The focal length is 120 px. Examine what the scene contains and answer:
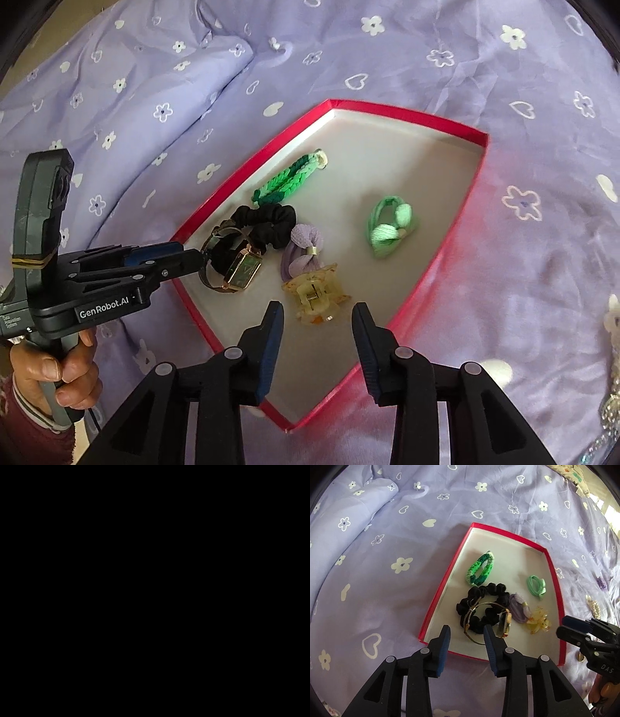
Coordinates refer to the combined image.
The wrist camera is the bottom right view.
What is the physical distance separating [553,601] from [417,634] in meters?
0.248

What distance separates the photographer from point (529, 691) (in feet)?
0.380

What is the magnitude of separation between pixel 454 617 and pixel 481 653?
60 millimetres

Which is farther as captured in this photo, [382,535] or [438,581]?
[382,535]

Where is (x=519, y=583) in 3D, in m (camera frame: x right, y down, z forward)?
(0.100, -0.029, 0.212)

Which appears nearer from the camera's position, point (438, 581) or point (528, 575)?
point (438, 581)

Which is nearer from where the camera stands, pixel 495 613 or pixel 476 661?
pixel 476 661

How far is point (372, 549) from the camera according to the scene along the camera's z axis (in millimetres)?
201

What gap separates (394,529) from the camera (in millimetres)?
239

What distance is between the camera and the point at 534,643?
6.15 inches

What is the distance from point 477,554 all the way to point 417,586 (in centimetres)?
13.4

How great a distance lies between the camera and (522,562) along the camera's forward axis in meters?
0.244

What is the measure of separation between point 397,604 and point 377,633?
2.14 inches

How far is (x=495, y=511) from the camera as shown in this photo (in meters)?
0.300

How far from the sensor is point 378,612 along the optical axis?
0.144 metres

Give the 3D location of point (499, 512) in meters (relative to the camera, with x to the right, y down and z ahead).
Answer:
(0.105, -0.274, 0.301)

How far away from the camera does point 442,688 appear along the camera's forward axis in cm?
11.3
